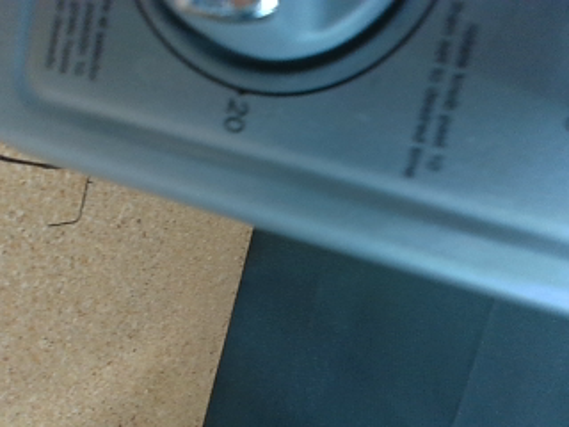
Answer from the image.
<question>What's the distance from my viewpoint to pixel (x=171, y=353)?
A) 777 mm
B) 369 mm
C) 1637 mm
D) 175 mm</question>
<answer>B)</answer>
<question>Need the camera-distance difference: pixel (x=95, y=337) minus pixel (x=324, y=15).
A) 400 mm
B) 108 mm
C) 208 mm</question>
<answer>C)</answer>
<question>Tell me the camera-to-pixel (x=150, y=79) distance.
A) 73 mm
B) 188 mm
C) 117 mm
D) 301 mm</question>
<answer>A)</answer>
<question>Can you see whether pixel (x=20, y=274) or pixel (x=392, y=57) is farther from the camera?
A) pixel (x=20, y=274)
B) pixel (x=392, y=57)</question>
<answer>A)</answer>
